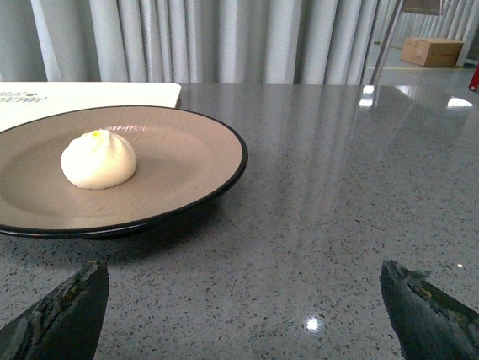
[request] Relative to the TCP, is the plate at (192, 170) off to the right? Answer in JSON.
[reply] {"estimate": false}
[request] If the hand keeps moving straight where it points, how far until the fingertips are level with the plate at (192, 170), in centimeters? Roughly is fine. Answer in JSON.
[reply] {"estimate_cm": 18}
